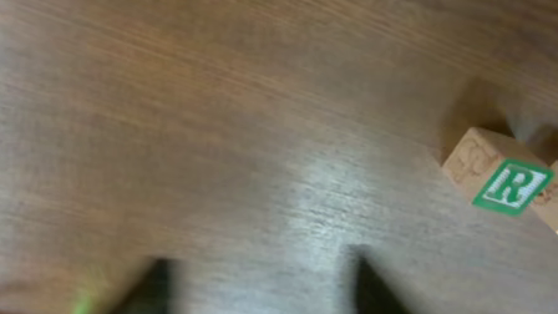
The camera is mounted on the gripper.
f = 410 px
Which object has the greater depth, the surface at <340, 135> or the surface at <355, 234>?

The surface at <355, 234>

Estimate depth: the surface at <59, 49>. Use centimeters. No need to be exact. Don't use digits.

Seventeen centimetres

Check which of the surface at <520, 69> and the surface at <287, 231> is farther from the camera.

The surface at <287, 231>

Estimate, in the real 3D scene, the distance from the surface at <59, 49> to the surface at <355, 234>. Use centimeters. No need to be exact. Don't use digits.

Nineteen centimetres

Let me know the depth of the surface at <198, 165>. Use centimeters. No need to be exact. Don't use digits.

Twenty-two centimetres

